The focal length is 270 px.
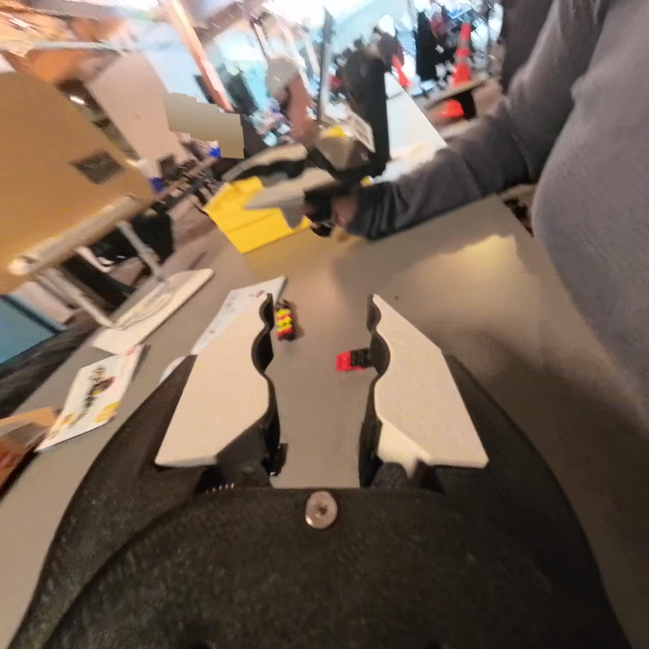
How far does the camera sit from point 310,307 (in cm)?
33.2

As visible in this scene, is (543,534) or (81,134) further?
(81,134)

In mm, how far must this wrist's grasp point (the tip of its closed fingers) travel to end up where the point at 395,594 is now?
125

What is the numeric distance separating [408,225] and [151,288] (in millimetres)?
579

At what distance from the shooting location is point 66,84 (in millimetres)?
4784

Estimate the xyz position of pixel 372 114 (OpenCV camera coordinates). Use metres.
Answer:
(0.048, -0.211, 0.273)

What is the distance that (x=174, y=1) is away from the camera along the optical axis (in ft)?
14.28

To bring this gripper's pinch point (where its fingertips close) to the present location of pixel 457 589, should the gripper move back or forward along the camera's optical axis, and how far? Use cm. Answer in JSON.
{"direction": "back", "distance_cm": 11.1}

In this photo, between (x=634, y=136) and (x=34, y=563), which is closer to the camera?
(x=634, y=136)

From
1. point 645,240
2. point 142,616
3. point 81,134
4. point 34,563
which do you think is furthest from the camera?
point 81,134

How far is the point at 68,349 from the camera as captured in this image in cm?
277.9

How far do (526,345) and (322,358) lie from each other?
16.1 cm

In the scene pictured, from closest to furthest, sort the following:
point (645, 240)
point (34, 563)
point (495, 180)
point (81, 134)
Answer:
point (645, 240) < point (34, 563) < point (495, 180) < point (81, 134)

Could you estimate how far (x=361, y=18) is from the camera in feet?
13.45

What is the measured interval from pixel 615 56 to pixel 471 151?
20.2 centimetres

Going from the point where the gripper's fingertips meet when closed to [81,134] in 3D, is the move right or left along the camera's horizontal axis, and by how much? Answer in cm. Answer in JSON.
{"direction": "left", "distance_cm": 41.2}

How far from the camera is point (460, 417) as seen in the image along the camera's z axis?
0.07 meters

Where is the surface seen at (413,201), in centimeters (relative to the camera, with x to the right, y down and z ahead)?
(11.5, -15.9, 35.2)

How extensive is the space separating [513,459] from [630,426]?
0.462ft

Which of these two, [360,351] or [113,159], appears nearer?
[360,351]

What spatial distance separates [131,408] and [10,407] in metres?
3.20

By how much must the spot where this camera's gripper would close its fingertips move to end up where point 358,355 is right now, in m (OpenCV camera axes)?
(0.029, 0.042, 0.083)

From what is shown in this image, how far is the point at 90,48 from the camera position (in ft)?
14.94

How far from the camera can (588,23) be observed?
19.4cm

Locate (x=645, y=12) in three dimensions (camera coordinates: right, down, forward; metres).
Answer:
(0.153, -0.148, 0.129)

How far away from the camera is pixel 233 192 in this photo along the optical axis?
0.60 meters
